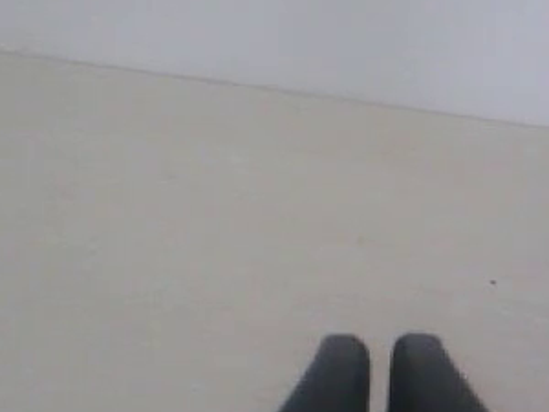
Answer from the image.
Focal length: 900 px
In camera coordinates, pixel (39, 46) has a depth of 0.769 m.
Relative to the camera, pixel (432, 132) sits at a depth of 0.663 m.
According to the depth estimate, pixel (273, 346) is 0.450 m from the camera.
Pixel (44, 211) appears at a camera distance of 0.566 m.
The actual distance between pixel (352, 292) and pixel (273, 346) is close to 0.061 m.
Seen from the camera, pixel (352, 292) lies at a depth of 0.488 m.
